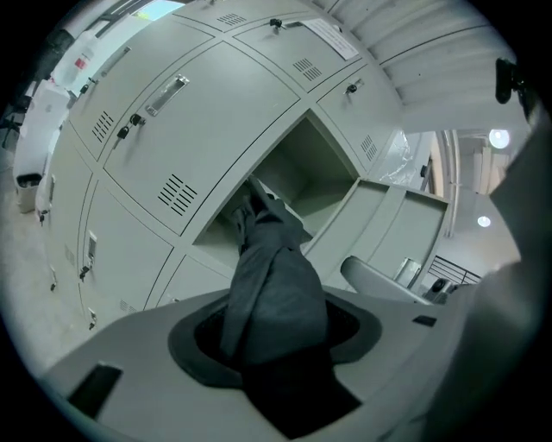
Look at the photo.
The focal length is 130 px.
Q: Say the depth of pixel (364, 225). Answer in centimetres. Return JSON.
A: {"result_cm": 28.3}
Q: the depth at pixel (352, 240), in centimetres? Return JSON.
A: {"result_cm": 28.6}
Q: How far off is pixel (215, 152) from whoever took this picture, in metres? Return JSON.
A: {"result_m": 0.220}
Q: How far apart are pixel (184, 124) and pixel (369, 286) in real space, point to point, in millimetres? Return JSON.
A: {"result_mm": 371}
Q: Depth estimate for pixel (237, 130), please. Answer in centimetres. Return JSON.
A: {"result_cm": 22.1}
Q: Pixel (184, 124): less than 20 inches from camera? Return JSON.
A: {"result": true}
